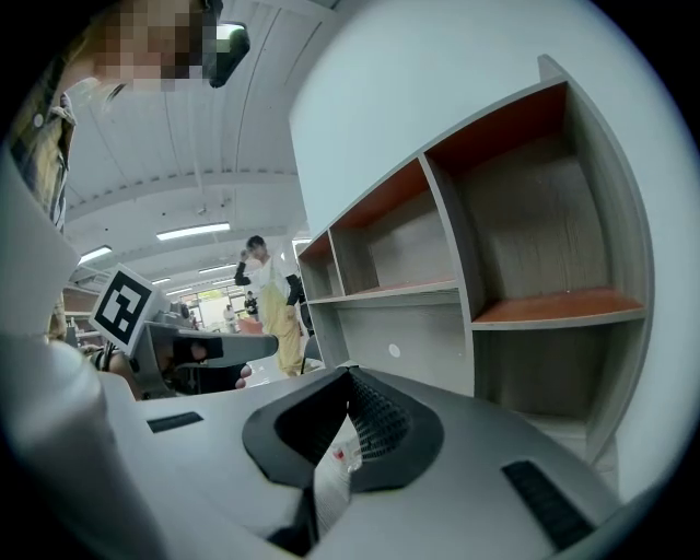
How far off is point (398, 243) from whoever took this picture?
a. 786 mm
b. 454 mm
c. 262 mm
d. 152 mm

b

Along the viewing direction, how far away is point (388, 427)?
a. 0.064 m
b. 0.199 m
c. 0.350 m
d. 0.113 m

a

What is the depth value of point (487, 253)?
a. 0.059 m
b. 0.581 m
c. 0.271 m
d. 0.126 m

c

